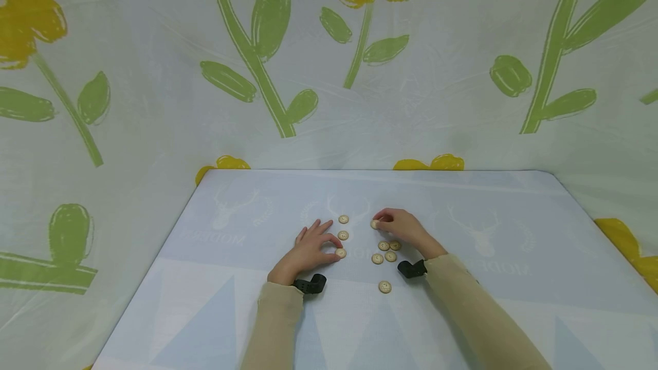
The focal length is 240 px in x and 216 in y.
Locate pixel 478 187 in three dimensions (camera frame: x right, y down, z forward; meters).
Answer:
(0.398, 0.010, 0.651)

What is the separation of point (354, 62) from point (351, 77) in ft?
0.107

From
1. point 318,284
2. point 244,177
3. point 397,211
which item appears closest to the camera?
point 318,284

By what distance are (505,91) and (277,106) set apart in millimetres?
522

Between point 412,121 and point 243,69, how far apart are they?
407 millimetres

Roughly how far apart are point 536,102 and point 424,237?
453mm

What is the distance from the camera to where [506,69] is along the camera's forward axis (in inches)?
20.07

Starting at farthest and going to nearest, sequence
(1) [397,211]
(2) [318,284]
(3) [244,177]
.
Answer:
1. (3) [244,177]
2. (1) [397,211]
3. (2) [318,284]

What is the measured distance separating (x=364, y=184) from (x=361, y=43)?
1.225 ft

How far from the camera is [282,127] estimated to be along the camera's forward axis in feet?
2.005

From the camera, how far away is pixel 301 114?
1.926 feet

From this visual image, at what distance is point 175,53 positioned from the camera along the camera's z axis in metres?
0.467

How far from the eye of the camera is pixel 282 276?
0.417m

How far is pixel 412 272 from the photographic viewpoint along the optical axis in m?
0.470

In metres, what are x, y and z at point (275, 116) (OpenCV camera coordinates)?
(-0.135, -0.184, 0.590)

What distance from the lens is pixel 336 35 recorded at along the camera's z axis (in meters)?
0.465

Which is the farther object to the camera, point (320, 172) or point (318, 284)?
point (320, 172)

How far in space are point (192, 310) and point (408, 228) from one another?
438 millimetres

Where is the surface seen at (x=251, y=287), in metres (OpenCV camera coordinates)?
(-0.156, 0.226, 0.474)

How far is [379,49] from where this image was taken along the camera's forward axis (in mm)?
476

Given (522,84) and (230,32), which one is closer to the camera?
(230,32)

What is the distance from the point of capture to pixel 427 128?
611mm

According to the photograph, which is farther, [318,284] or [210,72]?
[210,72]
